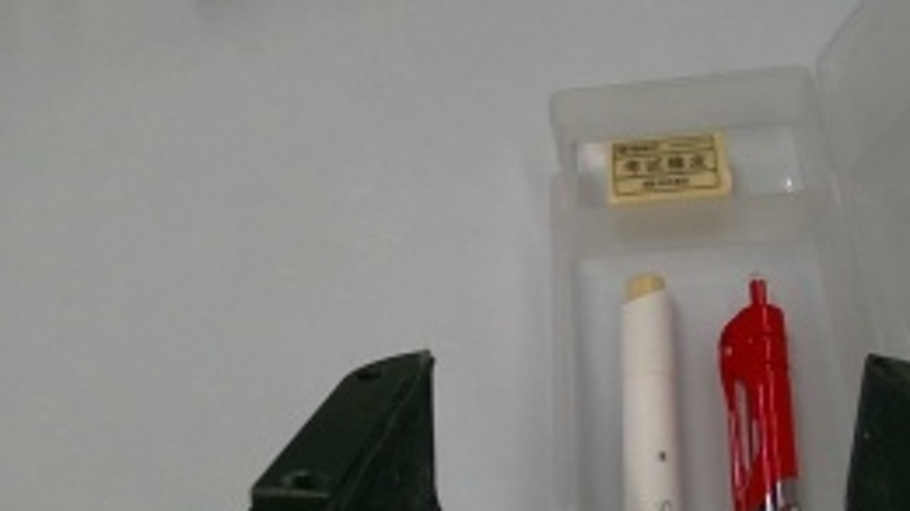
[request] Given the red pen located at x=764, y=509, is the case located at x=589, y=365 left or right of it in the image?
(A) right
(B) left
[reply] B
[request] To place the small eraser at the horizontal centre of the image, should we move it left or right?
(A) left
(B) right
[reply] A
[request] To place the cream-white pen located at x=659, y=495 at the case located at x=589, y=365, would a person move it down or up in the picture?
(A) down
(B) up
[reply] B
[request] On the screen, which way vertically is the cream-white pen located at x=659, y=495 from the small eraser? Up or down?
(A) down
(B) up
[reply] A
